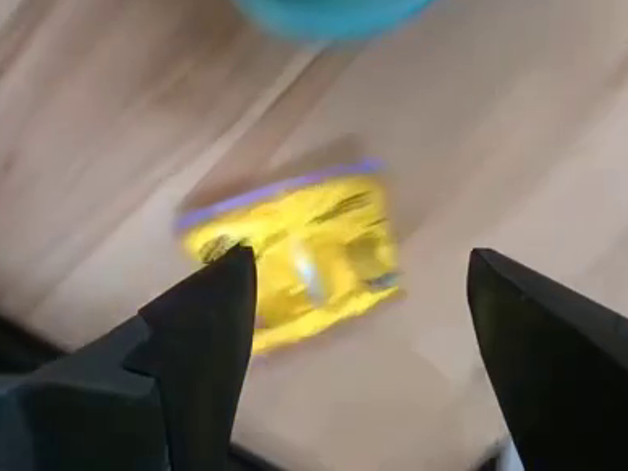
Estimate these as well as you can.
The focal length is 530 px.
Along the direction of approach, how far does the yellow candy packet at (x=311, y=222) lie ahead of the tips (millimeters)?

105 mm

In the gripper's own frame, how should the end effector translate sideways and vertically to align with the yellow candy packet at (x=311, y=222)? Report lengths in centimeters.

Left: 1.4 cm / down: 3.5 cm

